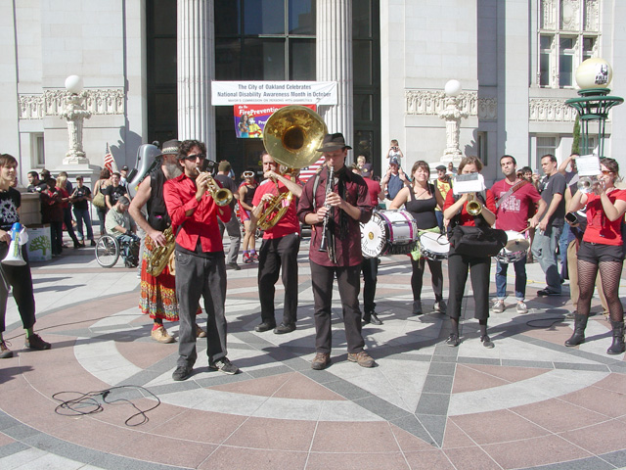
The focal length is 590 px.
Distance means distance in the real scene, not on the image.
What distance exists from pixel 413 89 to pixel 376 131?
275 centimetres

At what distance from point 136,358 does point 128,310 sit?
2.37m

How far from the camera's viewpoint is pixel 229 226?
1200cm

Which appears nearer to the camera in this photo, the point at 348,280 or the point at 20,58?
the point at 348,280

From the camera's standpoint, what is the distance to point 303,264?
12.4 metres

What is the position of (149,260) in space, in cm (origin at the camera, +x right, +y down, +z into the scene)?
(-182, 29, 652)

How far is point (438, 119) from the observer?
21.8m

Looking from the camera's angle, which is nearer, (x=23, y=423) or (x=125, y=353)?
(x=23, y=423)

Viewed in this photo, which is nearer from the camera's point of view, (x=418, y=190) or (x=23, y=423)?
(x=23, y=423)

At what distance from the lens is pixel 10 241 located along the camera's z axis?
5.95m

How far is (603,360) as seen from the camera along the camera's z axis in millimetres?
5750

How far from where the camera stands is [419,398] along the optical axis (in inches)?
190

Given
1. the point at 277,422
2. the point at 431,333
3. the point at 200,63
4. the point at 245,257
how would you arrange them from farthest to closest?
the point at 200,63
the point at 245,257
the point at 431,333
the point at 277,422

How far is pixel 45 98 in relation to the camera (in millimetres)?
20344

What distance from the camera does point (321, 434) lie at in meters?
4.18

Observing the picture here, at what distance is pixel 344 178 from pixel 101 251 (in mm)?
8508

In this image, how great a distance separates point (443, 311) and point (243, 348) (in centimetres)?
291

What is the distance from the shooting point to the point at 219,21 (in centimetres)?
2336

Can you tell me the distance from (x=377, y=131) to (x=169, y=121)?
828 cm

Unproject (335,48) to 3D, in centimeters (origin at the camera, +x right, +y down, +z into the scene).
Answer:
(76, -647, 2034)

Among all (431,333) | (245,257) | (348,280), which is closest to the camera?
(348,280)

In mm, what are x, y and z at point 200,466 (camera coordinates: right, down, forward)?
(-726, 1487, 3764)

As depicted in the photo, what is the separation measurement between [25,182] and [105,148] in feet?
13.5
